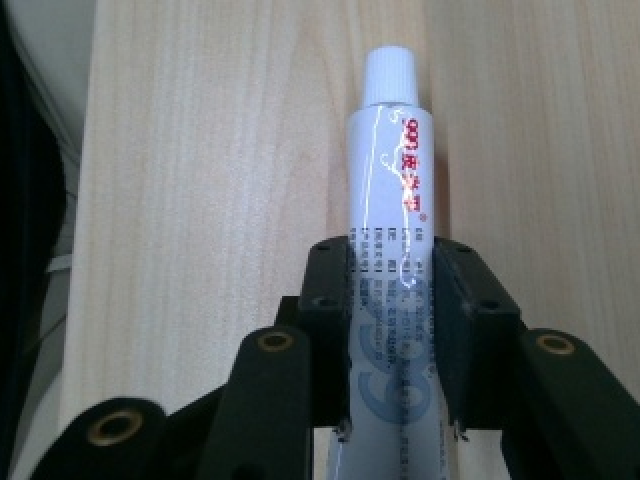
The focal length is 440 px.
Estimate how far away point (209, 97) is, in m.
0.13
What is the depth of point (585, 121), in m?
0.12
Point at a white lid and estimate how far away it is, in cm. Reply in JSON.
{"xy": [391, 65], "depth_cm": 9.3}
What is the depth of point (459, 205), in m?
0.12
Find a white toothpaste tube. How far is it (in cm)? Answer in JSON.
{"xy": [395, 447], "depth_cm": 7.5}
